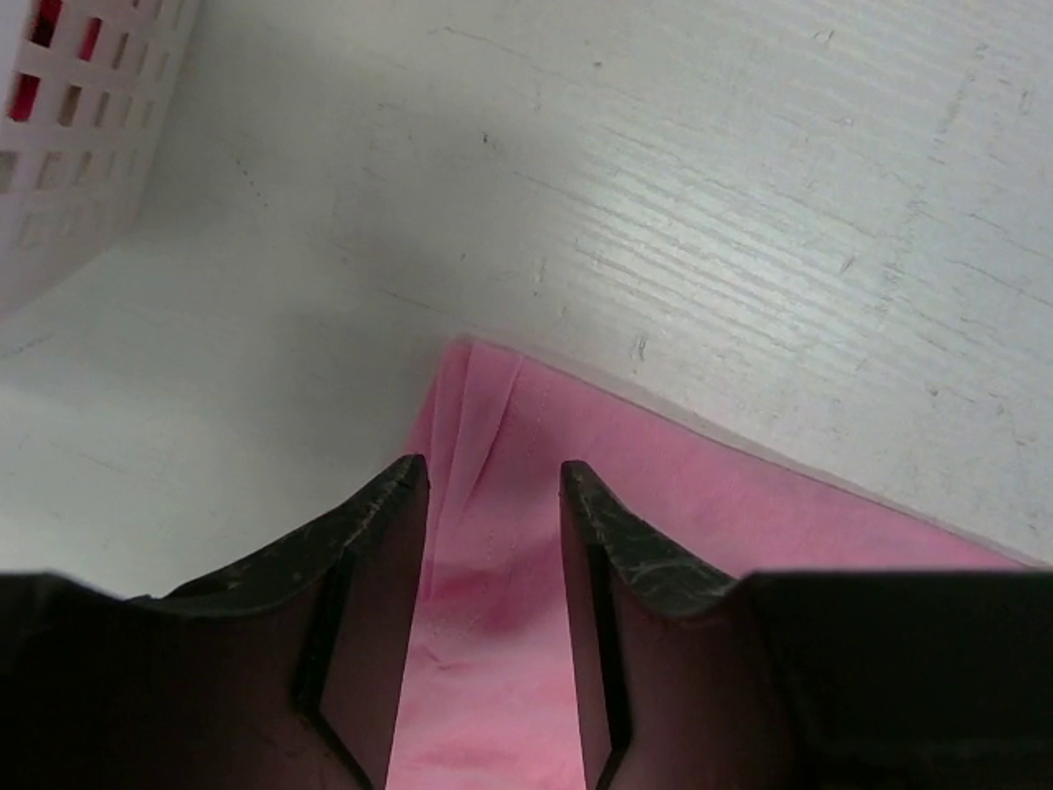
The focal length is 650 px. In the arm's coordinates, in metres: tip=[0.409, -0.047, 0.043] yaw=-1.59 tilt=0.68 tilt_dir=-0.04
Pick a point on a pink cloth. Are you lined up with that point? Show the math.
Pink cloth: pixel (487, 715)
Where the gripper would land if lowered straight down: (493, 444)
Gap right in the image: about -0.002 m
Gap up in the image: about -0.085 m
Image right, in the arm's axes = (cos(yaw), sin(yaw)) = (cos(-1.59), sin(-1.59)) = (-0.019, -1.000)
Image up, in the arm's axes = (-sin(yaw), cos(yaw)) = (1.000, -0.019)
Move = gap right * image right + gap up * image up = -0.002 * (-0.019, -1.000) + (-0.085) * (1.000, -0.019) = (-0.085, 0.004) m
Goal = tip + move = (0.409, -0.047) + (-0.085, 0.004) = (0.324, -0.043) m
Length of the move = sqrt((-0.085)^2 + 0.004^2) = 0.085 m
Lined up (within 0.02 m)? 0.085 >= 0.02, so no
